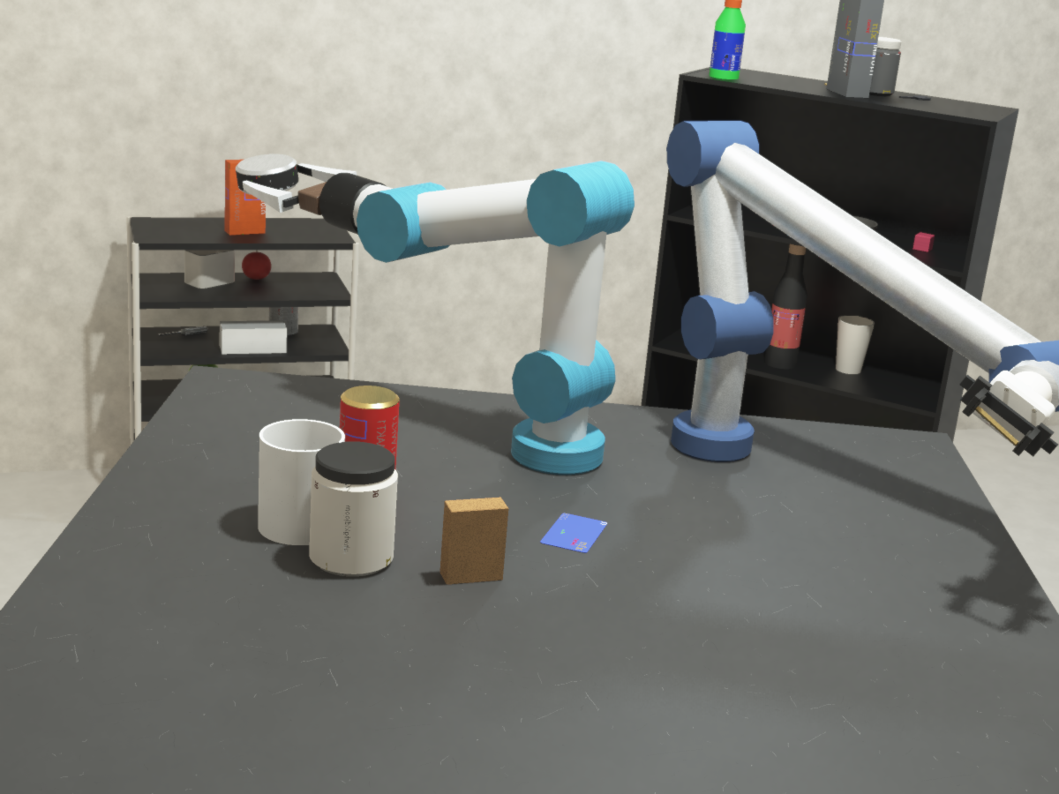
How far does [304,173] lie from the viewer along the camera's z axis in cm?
204.8

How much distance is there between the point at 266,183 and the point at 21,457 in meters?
2.09

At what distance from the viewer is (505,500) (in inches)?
66.66

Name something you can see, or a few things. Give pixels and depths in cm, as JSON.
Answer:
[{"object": "mug", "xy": [289, 476], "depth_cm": 151.6}, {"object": "can", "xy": [268, 171], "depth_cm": 200.0}]

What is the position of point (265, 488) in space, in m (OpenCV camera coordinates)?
(-0.280, 0.097, 1.537)

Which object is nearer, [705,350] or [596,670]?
[596,670]

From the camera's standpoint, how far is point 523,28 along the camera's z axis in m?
3.78

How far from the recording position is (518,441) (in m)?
1.79

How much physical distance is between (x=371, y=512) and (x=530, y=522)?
0.795 ft

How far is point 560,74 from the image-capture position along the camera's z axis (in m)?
3.86

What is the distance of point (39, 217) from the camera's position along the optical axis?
11.786 ft

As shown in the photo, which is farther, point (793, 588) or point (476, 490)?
point (476, 490)

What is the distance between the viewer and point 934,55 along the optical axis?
164.07 inches

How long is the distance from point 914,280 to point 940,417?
3.022 feet

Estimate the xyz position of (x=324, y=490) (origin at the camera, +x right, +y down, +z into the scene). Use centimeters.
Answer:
(-20.6, 9.4, 145.8)

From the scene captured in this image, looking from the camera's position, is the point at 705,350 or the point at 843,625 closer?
the point at 843,625

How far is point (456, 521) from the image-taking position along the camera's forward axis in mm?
1465

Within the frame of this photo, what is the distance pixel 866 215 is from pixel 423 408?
3.672ft
